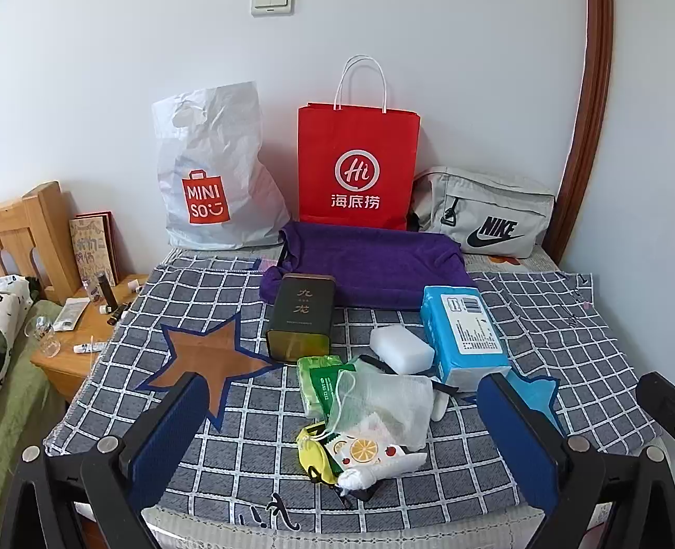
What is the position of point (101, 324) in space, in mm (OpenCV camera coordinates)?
(-603, 122, 648)

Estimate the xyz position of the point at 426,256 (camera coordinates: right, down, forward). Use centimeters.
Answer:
(17.8, -3.6, 62.5)

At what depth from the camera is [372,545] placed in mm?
225

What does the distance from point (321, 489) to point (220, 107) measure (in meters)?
0.54

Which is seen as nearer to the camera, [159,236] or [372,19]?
[372,19]

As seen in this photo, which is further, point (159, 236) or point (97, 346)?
point (159, 236)

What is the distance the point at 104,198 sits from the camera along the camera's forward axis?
0.71 metres

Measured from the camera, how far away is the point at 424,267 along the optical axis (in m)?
0.60

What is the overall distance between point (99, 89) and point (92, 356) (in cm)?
65.7

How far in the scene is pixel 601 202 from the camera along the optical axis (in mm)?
611

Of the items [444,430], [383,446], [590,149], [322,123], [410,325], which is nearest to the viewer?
[383,446]

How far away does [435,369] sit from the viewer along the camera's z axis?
403mm

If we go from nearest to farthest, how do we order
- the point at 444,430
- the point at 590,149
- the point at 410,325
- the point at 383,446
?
the point at 383,446
the point at 444,430
the point at 410,325
the point at 590,149

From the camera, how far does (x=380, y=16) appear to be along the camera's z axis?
514mm

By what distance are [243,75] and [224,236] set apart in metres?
0.36

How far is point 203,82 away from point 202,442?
68.9 cm

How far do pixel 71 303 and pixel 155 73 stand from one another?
665mm

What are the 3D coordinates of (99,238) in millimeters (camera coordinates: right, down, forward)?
(-674, -107, 725)

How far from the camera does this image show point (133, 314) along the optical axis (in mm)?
449

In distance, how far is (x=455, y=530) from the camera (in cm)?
23.3

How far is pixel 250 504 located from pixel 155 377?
0.21m

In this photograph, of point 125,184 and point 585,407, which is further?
point 125,184

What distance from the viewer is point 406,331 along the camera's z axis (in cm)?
42.8
